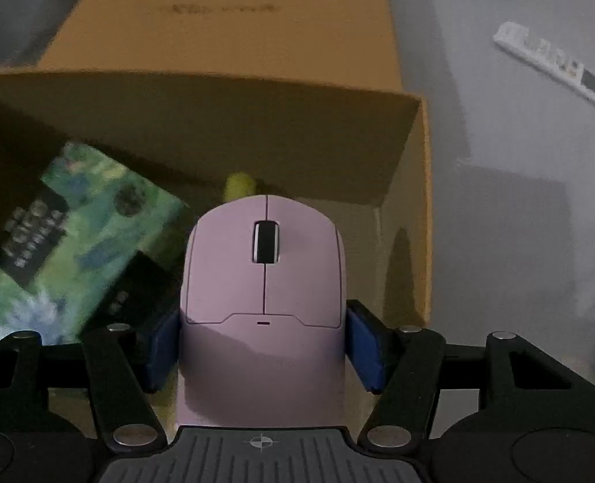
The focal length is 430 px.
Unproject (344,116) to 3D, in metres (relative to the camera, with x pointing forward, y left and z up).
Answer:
(0.196, -0.023, 0.058)

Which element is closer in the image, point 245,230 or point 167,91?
point 245,230

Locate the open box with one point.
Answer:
(418,189)

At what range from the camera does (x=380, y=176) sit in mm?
242

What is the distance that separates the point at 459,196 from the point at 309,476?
26.5cm

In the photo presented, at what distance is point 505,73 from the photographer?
339 millimetres

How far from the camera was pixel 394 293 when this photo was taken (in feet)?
0.664

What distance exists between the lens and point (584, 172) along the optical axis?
0.294 meters

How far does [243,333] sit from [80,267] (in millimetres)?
139

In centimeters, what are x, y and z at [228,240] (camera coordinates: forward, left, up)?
(12.9, 2.1, 0.0)

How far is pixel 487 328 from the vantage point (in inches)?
9.75

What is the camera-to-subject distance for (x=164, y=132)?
0.228 m

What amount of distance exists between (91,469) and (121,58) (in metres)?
0.308

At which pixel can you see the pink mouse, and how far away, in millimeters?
(262, 281), 120 millimeters

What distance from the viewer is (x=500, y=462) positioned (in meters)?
0.052

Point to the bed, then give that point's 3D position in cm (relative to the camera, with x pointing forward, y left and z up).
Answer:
(527,143), at (30.5, -18.6, 7.4)

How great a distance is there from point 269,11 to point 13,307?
0.906 feet

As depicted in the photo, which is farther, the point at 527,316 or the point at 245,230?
the point at 527,316

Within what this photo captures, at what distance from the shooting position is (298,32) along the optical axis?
11.45 inches
